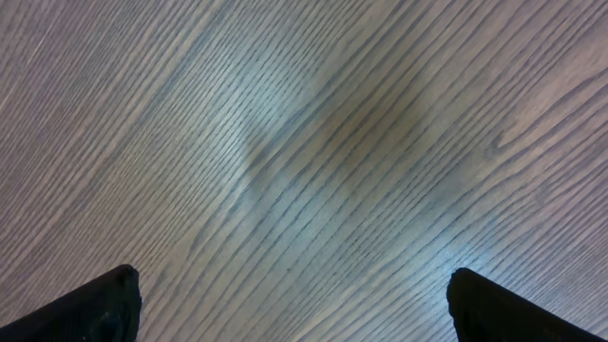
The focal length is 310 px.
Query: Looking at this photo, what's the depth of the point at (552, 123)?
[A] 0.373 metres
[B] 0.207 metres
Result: B
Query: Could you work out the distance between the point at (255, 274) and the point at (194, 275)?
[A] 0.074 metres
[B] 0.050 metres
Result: B
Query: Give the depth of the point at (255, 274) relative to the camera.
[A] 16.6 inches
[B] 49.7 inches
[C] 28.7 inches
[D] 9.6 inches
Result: D
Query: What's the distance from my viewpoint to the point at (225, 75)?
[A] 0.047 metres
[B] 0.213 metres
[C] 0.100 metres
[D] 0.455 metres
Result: B
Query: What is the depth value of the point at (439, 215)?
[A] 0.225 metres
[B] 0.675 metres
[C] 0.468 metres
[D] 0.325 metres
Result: A
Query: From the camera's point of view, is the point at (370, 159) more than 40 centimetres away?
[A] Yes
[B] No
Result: B
